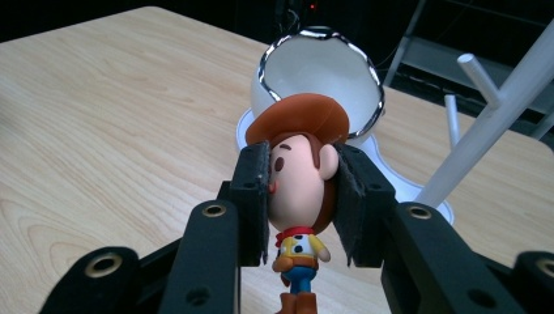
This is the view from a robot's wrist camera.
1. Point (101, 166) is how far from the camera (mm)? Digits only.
291
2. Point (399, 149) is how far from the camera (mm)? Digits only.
361
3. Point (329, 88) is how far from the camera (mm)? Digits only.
333
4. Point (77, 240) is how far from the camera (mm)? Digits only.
232
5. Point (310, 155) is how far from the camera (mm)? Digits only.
96
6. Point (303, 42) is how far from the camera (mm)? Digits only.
282
